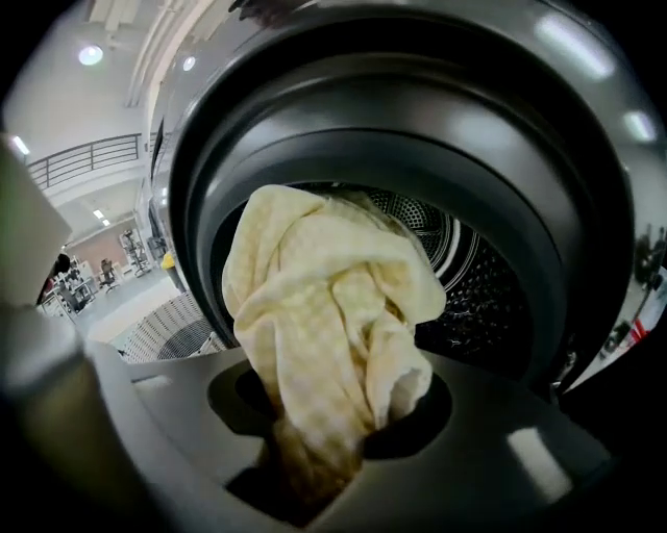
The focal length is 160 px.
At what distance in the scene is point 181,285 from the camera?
0.599 m

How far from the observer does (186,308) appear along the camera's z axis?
52.2cm

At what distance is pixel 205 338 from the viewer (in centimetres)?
57.5
